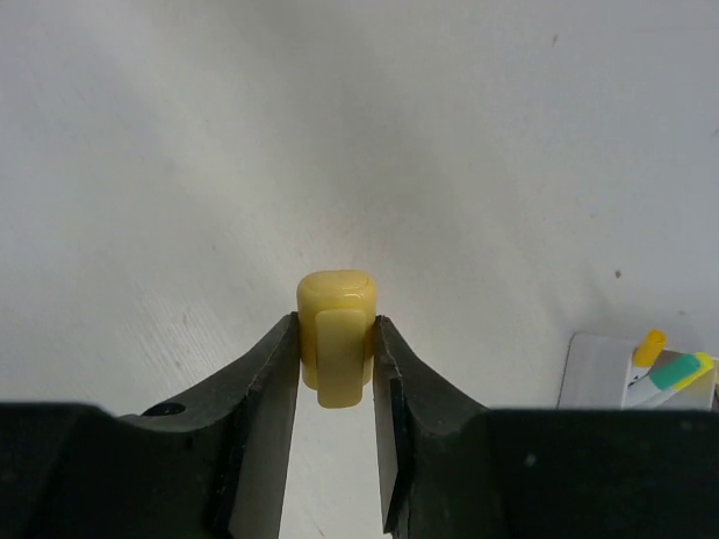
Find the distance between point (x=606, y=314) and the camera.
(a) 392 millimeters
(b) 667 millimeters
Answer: a
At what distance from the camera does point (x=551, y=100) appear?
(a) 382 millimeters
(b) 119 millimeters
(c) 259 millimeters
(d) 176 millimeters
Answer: a
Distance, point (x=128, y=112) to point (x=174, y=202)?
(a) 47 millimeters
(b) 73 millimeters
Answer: b
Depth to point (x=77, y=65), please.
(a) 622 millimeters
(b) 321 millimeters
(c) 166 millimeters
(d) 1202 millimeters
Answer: b
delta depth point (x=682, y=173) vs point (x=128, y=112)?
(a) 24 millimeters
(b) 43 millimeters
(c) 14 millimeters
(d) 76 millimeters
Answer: d
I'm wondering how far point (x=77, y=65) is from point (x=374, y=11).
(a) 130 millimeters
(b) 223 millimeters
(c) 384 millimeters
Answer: b
